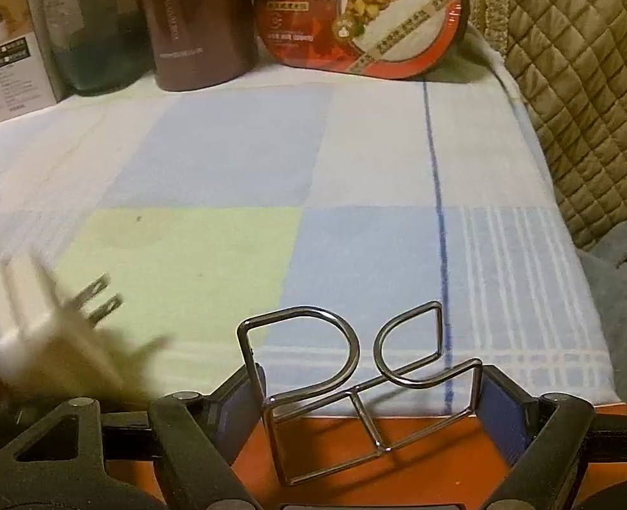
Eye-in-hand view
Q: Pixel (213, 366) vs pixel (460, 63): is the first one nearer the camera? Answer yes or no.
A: Yes
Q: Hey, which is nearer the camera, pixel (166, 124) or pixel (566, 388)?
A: Pixel (566, 388)
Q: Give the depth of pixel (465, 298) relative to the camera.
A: ~20.5 cm
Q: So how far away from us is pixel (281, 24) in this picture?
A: ~41.6 cm
